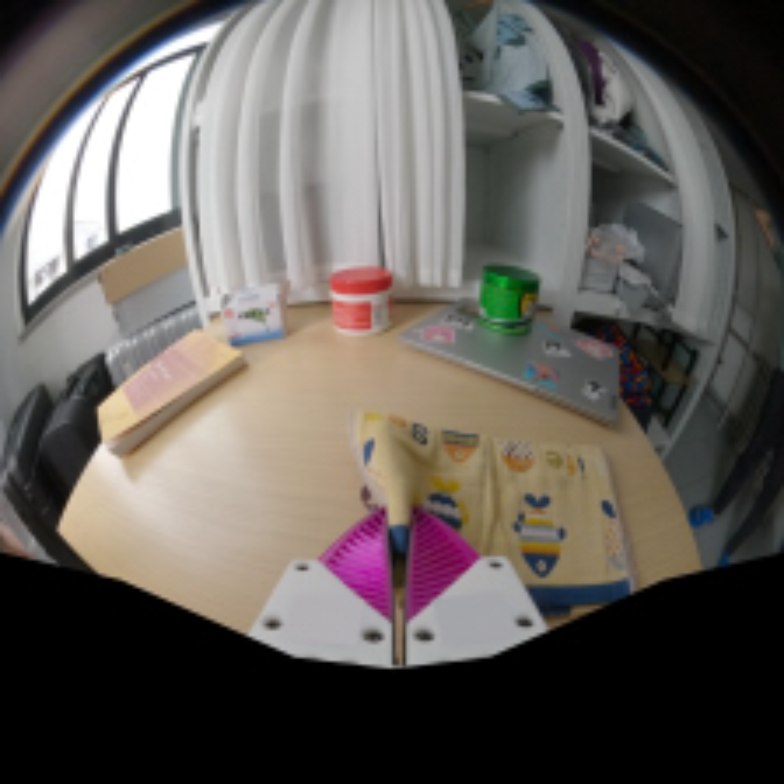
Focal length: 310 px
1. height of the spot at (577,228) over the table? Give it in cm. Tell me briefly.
Relative to the table, the height of the spot at (577,228) is 18.6 cm.
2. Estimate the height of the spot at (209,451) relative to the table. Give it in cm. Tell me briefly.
Relative to the table, the height of the spot at (209,451) is 0.0 cm.
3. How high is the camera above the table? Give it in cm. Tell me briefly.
The lens's height over the table is 21.1 cm.
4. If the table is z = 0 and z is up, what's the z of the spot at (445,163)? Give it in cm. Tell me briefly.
The spot at (445,163) is 26.9 cm above the table.
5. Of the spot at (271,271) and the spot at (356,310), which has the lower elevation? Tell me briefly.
Of the spot at (271,271) and the spot at (356,310), the spot at (356,310) is lower.
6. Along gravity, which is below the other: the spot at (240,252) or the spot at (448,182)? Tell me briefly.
The one that's lower is the spot at (240,252).
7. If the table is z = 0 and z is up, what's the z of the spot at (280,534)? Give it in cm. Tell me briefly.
The spot at (280,534) is 0.0 cm above the table.
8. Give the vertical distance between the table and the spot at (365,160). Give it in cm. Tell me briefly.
The spot at (365,160) is 27.7 cm above the table.
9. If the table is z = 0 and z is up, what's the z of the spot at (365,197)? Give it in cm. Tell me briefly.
Relative to the table, the height of the spot at (365,197) is 20.8 cm.
